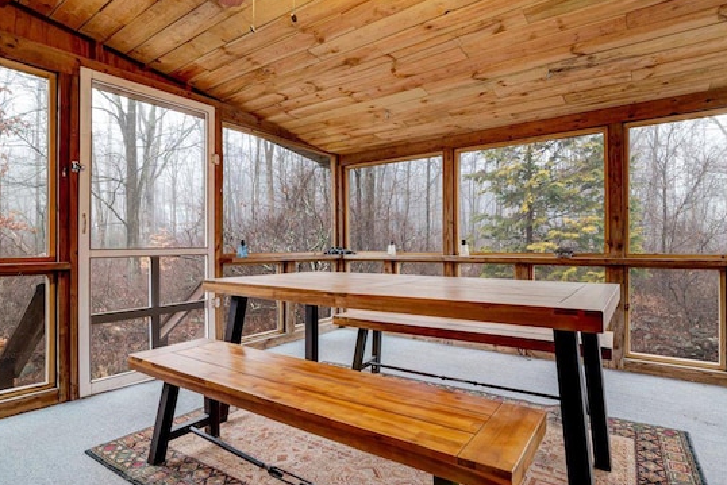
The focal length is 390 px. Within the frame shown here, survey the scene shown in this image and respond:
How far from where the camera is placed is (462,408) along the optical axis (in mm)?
1321

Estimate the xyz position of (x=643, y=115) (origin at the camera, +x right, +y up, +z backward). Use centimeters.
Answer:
(237, 107, -327)

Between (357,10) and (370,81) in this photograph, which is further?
(370,81)

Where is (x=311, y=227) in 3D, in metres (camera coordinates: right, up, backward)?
(-0.63, 0.18, -4.83)

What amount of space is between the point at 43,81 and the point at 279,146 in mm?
2085

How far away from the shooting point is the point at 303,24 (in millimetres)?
2465

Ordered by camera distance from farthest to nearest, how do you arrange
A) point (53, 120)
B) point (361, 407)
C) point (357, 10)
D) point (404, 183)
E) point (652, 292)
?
point (404, 183)
point (652, 292)
point (53, 120)
point (357, 10)
point (361, 407)

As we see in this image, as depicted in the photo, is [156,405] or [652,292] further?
[652,292]

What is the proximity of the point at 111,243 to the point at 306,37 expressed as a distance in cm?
205

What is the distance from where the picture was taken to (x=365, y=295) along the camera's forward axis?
164cm

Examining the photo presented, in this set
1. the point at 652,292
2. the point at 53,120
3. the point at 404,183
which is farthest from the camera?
the point at 404,183

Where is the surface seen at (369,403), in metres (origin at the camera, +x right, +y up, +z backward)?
(0.02, -0.57, -1.37)

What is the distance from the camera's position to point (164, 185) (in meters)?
3.29

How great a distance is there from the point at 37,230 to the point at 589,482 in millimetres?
3380

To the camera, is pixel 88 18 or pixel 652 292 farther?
pixel 652 292

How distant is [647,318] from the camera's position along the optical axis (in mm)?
3336

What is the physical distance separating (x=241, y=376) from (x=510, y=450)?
1.11m

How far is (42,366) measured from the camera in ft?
8.88

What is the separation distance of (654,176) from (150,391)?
4451mm

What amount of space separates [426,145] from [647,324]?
2766 mm

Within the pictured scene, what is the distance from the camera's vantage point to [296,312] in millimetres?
4535

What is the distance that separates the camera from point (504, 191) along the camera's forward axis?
407 centimetres

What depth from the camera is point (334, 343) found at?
4.27 metres
